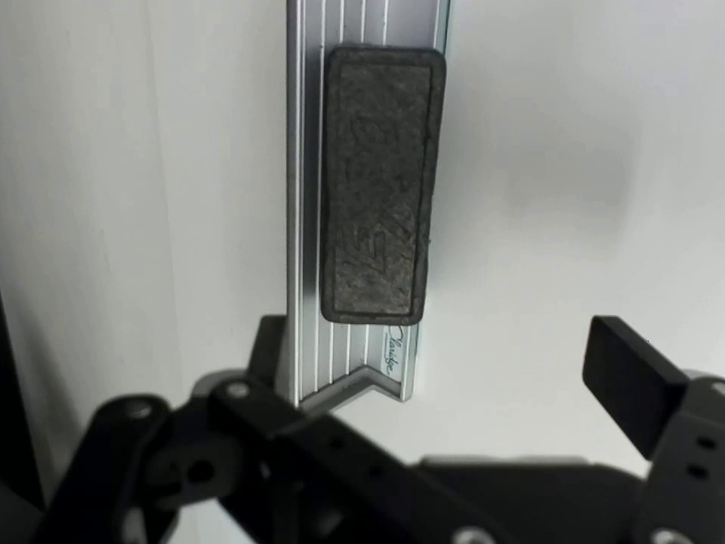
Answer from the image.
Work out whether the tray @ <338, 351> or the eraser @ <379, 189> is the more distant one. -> The tray
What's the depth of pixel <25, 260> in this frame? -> Approximately 103.5 cm
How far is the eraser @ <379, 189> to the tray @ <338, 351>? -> Approximately 10.7 cm
